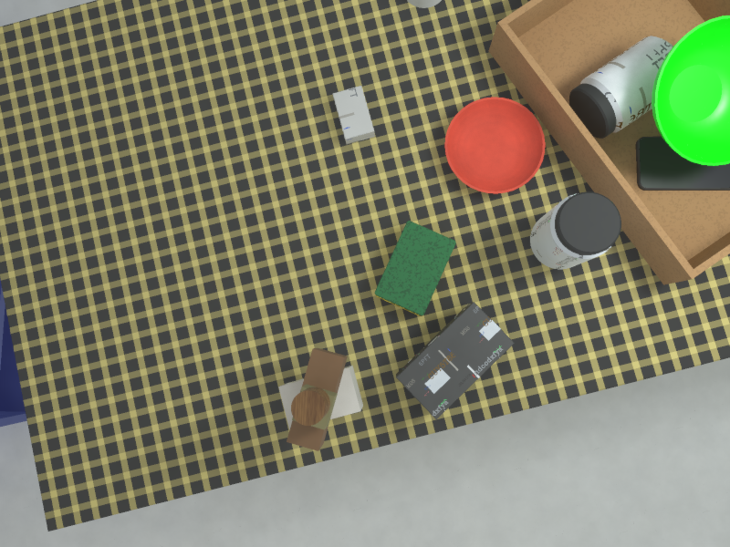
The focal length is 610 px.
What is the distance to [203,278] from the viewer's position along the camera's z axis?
808mm

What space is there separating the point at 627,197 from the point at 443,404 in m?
0.325

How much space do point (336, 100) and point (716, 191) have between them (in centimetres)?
50.1

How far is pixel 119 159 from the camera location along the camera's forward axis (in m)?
0.831

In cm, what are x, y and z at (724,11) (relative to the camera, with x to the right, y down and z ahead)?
(44.9, -32.8, 76.9)

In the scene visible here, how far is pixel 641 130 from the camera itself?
796 mm

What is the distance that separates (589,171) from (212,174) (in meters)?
0.489

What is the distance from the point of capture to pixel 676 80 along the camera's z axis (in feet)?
2.389

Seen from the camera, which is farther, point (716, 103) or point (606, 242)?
point (716, 103)

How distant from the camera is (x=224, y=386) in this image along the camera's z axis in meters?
0.792

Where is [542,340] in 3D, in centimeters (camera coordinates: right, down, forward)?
(22.5, 8.5, 77.8)

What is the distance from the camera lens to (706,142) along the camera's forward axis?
736mm

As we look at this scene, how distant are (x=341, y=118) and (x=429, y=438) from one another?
0.872m

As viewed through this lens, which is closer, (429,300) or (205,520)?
(429,300)

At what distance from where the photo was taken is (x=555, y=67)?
0.811m

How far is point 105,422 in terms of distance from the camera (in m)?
0.794

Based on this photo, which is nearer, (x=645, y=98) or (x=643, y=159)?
(x=645, y=98)
